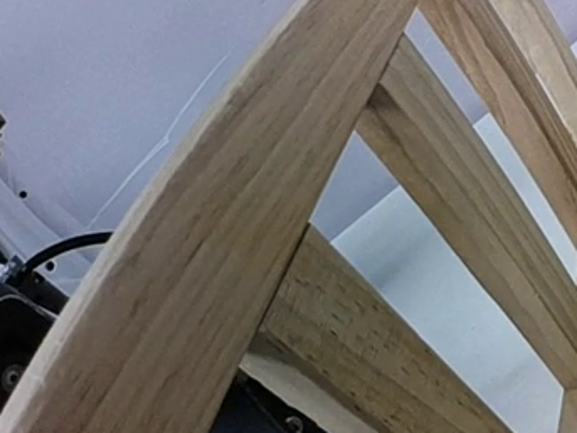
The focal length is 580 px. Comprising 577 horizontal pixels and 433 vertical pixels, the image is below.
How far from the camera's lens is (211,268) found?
92 mm

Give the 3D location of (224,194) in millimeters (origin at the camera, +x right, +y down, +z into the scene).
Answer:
(-11, -4, 97)

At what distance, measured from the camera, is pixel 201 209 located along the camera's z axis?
94 millimetres

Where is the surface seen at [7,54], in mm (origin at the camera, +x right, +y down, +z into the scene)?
(-318, -184, 587)

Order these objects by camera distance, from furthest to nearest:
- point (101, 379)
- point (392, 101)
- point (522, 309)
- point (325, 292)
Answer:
point (522, 309)
point (392, 101)
point (325, 292)
point (101, 379)

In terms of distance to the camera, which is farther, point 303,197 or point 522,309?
point 522,309

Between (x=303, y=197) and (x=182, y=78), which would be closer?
(x=303, y=197)

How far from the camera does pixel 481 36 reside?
0.188 meters

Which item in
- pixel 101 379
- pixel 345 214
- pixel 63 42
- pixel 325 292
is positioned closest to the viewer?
pixel 101 379

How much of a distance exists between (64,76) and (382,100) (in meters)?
0.561

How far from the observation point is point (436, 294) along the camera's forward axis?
1.623ft

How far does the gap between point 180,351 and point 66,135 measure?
0.617m

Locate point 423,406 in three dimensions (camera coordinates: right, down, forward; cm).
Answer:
(2.9, 4.2, 12.0)

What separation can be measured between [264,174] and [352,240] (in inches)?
22.63

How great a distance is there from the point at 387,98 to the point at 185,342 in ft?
0.262

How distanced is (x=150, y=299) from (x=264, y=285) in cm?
2.1

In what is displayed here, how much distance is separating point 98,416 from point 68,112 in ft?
2.022

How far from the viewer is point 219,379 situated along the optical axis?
0.087 m

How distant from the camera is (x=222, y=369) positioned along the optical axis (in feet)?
0.289

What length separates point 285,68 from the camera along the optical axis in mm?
115

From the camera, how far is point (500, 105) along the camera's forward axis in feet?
0.669

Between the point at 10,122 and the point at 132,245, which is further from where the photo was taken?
the point at 10,122

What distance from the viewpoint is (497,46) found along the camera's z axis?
19.1 cm
